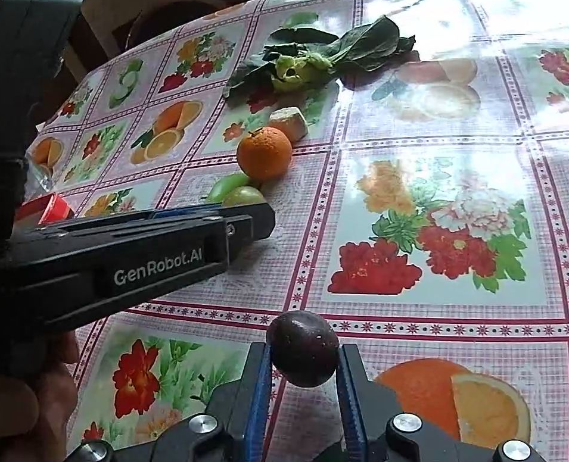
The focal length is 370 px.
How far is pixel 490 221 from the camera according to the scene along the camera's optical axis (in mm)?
156

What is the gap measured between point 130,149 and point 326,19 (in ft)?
0.806

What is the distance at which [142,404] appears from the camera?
0.509 ft

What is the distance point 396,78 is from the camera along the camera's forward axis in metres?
0.255

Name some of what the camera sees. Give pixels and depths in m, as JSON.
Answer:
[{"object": "dark plum", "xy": [302, 349], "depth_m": 0.113}]

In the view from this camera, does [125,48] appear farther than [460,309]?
Yes

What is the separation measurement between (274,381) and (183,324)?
62 millimetres

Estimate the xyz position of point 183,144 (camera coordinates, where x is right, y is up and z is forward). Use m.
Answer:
(-0.089, 0.076, 0.308)

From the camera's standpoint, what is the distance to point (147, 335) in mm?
183

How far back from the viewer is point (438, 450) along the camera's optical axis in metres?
0.060

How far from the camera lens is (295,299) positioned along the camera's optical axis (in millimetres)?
167

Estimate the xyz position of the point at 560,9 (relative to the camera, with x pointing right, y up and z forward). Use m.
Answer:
(0.258, 0.221, 0.228)

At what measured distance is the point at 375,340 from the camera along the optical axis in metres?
0.140

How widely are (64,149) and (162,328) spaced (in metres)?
0.390

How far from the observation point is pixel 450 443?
0.062 m

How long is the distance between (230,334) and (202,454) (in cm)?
10.0

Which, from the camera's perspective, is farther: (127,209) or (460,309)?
(127,209)

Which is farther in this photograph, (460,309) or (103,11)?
(103,11)
